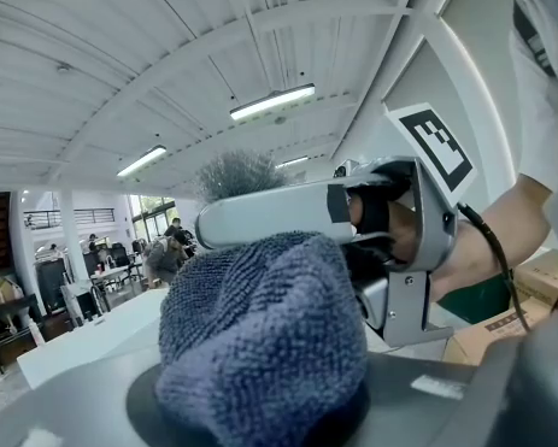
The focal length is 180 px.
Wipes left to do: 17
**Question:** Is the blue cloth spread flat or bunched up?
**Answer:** The blue cloth is bunched up.

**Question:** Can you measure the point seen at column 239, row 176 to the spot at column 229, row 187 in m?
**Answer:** 0.010 m

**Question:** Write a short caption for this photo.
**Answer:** A close-up of a textured blue cloth and a grey device in a bright, white-ceilinged workspace.

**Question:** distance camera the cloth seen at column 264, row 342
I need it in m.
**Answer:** 0.046 m

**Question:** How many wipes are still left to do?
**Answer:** 17 wipes

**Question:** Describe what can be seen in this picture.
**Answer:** A bunched blue cloth sits in front of a grey device with a black-and-white square marker, with someone's arm at the right and a bright room with desks and people behind.

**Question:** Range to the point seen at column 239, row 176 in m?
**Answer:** 0.120 m

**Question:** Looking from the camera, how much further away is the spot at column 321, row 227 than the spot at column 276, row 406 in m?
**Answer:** 0.073 m

